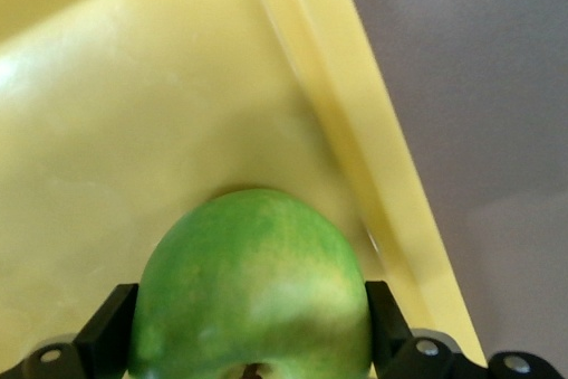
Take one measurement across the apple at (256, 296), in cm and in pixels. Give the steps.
Real size ~ 7.1 cm
Opposite edges: (137, 296), (367, 296)
Size in the image = 367 - 137 = 230 px
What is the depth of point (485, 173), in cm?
17.4
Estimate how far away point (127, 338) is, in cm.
13.7
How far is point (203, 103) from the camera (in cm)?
15.7
